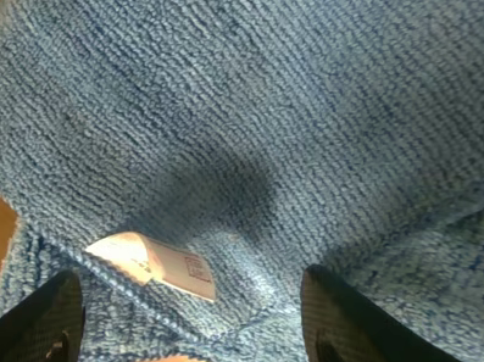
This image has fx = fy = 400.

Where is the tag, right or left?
left
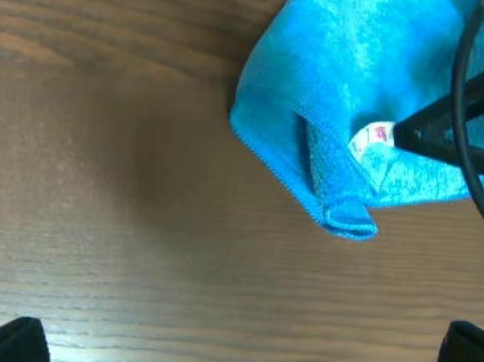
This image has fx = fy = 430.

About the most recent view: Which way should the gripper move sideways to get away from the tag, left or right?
left
